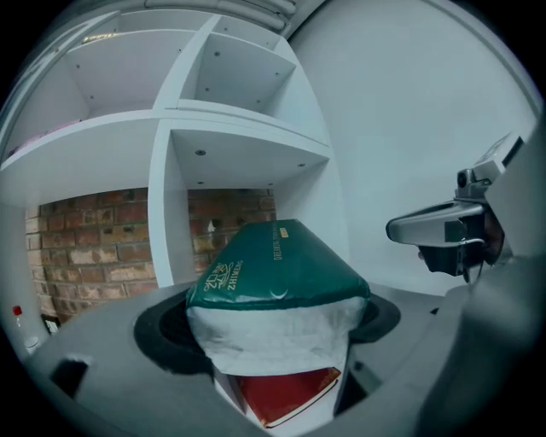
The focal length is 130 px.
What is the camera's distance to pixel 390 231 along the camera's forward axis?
0.120 m

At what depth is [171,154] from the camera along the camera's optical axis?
11.4cm

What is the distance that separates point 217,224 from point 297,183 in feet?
0.924

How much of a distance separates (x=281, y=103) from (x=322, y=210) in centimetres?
36.3

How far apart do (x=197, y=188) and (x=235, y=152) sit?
7.34 inches

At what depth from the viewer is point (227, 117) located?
0.434 ft

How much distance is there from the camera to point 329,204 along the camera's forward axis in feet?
0.800

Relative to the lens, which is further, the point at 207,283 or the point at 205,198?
the point at 205,198

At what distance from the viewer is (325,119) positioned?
0.250 m

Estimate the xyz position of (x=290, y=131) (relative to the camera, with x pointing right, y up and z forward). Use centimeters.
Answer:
(2.7, 13.9, 18.5)

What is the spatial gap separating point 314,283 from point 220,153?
0.196 m

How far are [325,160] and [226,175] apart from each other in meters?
0.205

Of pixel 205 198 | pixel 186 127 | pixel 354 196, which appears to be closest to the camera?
pixel 186 127

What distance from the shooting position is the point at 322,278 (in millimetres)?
68

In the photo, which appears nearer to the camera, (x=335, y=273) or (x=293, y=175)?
(x=335, y=273)

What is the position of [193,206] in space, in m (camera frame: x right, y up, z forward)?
(-0.255, 0.034, 0.370)

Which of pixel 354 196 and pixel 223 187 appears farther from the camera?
pixel 223 187

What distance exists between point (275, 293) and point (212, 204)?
0.406m

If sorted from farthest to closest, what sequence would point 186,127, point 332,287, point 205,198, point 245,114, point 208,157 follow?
1. point 205,198
2. point 208,157
3. point 245,114
4. point 186,127
5. point 332,287

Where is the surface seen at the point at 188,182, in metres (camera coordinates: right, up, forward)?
(-0.188, 0.078, 0.247)

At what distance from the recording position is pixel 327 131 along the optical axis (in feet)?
0.812

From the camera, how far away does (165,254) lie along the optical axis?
3.60 inches

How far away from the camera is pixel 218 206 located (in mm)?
413
